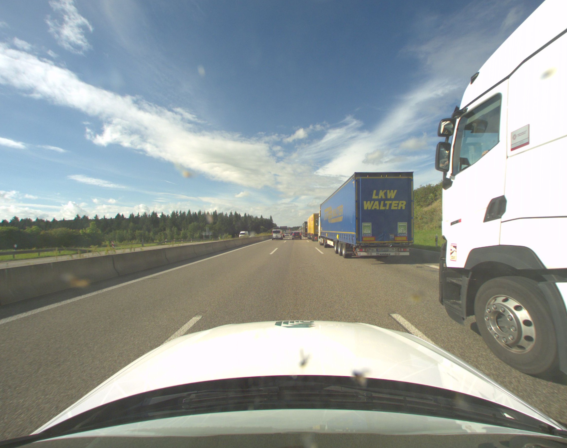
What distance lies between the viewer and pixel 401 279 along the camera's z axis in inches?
281

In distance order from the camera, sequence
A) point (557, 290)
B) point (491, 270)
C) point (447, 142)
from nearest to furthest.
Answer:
point (557, 290) → point (491, 270) → point (447, 142)

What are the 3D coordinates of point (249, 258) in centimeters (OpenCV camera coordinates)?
(-195, 203, 1413)

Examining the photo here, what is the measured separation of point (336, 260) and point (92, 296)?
943 centimetres

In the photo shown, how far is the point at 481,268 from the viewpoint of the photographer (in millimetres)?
3339

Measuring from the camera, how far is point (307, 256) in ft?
48.2

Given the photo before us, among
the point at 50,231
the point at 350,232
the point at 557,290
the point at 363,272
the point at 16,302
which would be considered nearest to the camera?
the point at 557,290

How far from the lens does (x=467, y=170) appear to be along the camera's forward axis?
3.09m

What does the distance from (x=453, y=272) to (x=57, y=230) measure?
55.4 metres

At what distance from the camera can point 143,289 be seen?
6813 mm

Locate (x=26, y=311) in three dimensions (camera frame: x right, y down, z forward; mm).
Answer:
(-5387, 1828, 5168)

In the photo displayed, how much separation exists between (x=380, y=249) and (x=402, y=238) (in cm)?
106

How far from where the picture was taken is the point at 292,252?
17.4 m

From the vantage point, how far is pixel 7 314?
5050 millimetres

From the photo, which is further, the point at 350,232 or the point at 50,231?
the point at 50,231

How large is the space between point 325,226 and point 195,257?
1054 centimetres

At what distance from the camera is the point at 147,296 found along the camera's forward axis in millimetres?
6058

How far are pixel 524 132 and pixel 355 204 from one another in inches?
304

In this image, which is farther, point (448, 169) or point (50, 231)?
point (50, 231)

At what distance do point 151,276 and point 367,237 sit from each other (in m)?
8.75

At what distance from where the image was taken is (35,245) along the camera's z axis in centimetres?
3940

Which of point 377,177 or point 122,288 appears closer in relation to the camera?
point 122,288

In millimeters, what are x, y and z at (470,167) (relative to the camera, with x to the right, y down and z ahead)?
(2401, -712, 2989)
